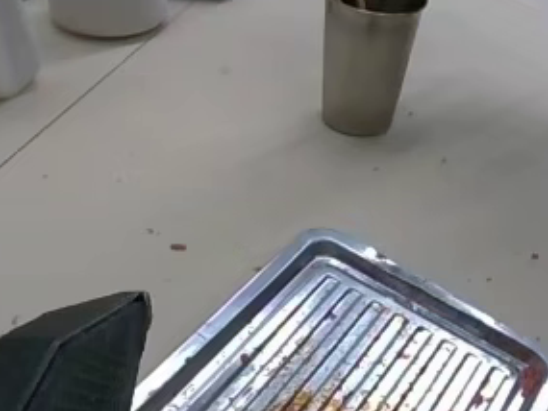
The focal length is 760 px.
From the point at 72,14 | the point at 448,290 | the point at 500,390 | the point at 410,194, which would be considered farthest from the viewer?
the point at 72,14

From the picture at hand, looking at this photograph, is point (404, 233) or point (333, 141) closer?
point (404, 233)

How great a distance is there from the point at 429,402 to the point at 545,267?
0.385 feet

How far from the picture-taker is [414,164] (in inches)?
17.77

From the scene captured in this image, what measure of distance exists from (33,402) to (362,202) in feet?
1.176

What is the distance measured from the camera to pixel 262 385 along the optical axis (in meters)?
0.305

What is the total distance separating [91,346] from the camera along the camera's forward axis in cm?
8.0

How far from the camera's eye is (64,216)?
399mm

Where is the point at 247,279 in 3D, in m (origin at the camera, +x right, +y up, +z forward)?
(-0.013, -0.036, 0.362)

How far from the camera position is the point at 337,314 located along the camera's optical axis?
1.117 ft

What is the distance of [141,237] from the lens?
15.19 inches

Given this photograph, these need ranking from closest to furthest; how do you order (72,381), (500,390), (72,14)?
(72,381)
(500,390)
(72,14)

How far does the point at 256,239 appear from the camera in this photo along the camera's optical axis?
15.29 inches

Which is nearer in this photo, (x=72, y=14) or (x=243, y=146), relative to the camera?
(x=243, y=146)

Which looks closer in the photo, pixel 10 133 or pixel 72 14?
pixel 10 133

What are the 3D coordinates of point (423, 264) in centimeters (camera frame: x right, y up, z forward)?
(7.5, -3.0, 37.6)

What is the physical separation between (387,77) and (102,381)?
38.5cm

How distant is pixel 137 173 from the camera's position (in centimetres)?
43.3

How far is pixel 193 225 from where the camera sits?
395 mm

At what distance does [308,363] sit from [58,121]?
243 mm

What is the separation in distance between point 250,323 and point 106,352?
0.255 meters

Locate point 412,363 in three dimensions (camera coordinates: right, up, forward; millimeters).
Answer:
(59, -69, 318)

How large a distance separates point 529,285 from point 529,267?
1.4 centimetres
